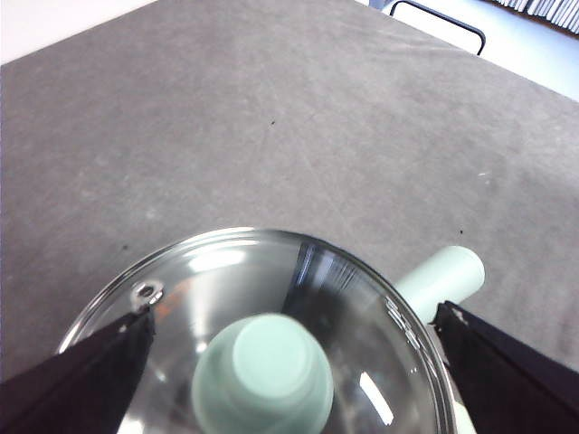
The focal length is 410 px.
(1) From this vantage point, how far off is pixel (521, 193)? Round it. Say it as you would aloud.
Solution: forty-eight centimetres
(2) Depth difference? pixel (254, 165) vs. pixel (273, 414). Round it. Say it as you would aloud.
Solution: thirty centimetres
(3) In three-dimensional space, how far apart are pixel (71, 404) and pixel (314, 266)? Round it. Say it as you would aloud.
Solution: fourteen centimetres
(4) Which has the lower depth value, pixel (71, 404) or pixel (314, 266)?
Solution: pixel (71, 404)
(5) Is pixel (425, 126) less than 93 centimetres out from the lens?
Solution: yes
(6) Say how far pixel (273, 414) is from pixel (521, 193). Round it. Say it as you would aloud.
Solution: forty-four centimetres
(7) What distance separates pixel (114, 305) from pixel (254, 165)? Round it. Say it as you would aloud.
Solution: twenty-eight centimetres
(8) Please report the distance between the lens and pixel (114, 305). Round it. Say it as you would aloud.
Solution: eighteen centimetres
